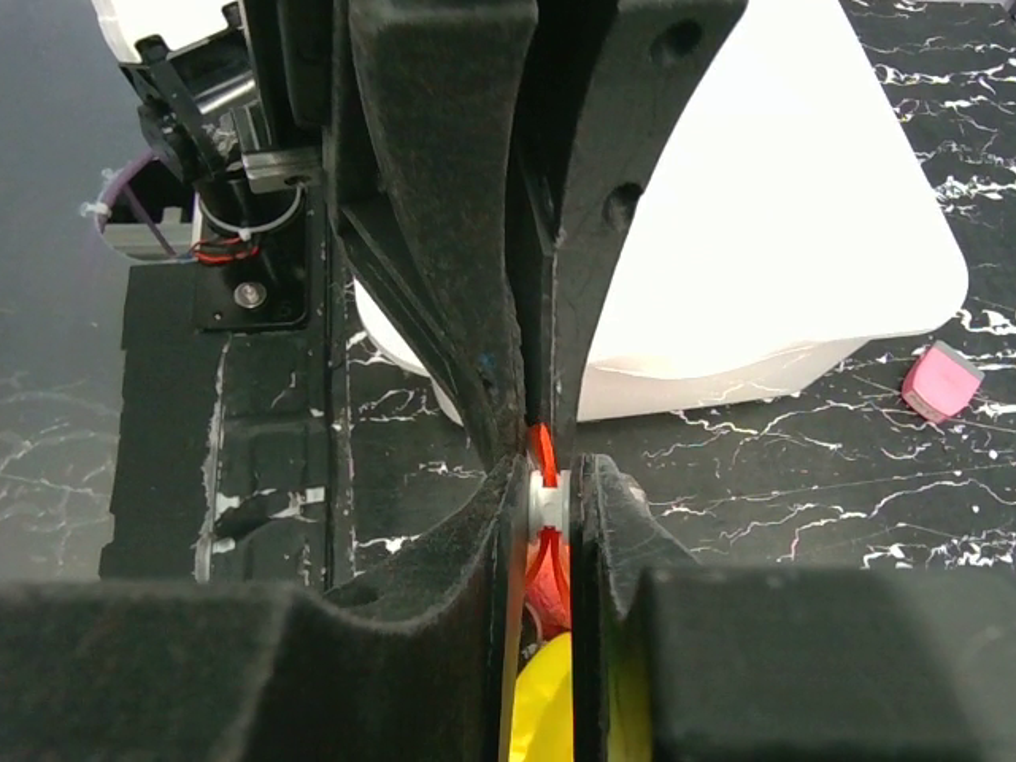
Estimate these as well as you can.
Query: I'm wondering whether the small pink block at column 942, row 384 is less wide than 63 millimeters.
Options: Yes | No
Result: Yes
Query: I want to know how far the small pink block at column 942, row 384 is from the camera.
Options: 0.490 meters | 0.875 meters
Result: 0.490 meters
